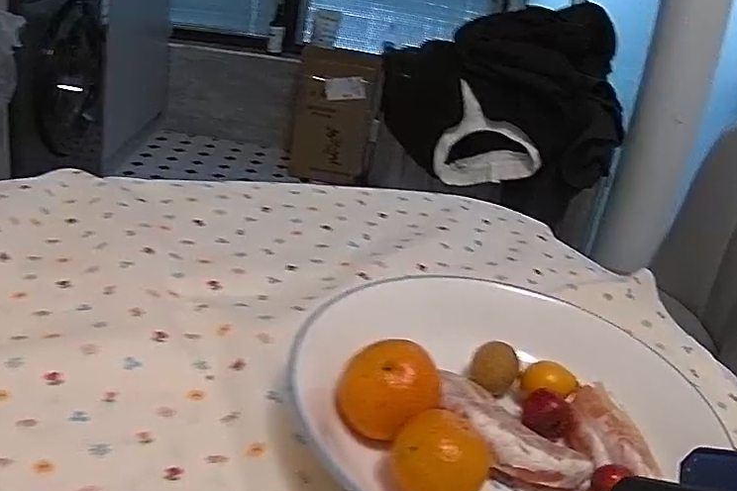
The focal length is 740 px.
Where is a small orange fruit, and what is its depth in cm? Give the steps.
Position in the image: (392, 379)
Endpoints: (344, 420), (428, 355)
Size in pixels = √((428 − 344)² + (420 − 355)²) = 106 px
Real size ≈ 4.4 cm
Distance = focal length × real size / size in pixels = 740 × 4.4 / 106 = 30.7 cm
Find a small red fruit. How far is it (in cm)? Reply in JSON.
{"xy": [546, 415], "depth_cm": 31.7}
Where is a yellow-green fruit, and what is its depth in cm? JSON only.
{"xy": [496, 365], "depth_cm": 34.1}
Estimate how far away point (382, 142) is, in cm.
127.7
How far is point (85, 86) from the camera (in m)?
1.919
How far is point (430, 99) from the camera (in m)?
1.162
